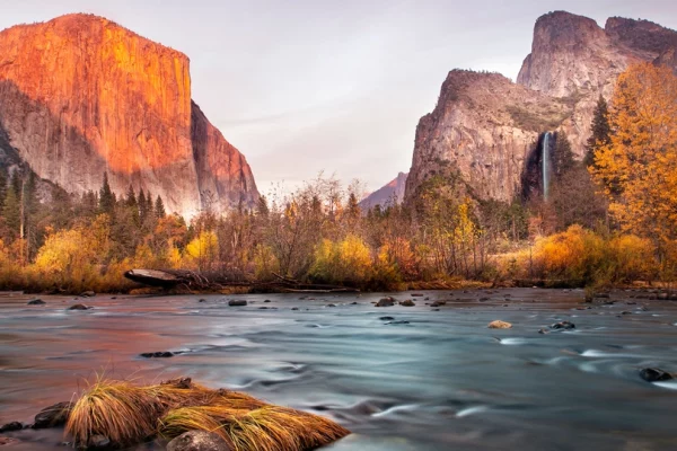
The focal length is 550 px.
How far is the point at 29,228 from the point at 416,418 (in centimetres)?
7798

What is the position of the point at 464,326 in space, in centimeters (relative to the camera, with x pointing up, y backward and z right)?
(-238, -1290, 296)

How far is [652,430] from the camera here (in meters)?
4.74

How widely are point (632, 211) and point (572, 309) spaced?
7373mm

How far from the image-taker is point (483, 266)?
31734 mm

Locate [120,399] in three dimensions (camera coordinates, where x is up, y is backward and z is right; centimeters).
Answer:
(-142, -445, -177)

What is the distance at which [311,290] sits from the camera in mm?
27938

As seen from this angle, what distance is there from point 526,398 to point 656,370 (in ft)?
7.39

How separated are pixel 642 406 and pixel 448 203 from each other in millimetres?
29528

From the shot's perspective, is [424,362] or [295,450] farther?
[424,362]

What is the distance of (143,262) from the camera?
3572cm

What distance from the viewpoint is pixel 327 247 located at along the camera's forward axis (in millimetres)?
27422

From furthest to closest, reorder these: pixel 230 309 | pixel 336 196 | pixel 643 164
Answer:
1. pixel 336 196
2. pixel 643 164
3. pixel 230 309

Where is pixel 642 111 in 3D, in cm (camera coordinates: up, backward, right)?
(476, -2277, 1264)

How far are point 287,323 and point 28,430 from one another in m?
10.1

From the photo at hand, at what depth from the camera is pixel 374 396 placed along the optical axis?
19.8ft

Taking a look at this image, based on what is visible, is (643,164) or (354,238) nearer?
(643,164)

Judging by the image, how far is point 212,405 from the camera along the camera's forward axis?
4625mm

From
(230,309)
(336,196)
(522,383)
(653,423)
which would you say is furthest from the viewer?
(336,196)

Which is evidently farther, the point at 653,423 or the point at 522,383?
the point at 522,383

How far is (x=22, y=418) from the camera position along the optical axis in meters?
5.05

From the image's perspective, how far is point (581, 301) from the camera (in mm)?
19219

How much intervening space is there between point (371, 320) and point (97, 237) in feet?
149
